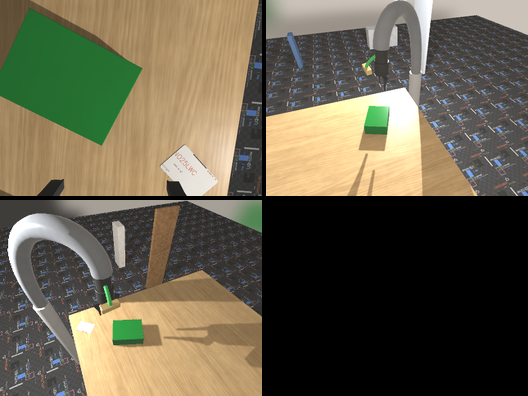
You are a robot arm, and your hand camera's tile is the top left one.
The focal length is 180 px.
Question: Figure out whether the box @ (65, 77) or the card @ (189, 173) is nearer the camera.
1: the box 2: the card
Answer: 1

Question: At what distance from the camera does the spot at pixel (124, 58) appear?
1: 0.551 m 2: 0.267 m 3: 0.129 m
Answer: 2

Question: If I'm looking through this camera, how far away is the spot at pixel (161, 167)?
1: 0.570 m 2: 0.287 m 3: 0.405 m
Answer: 2

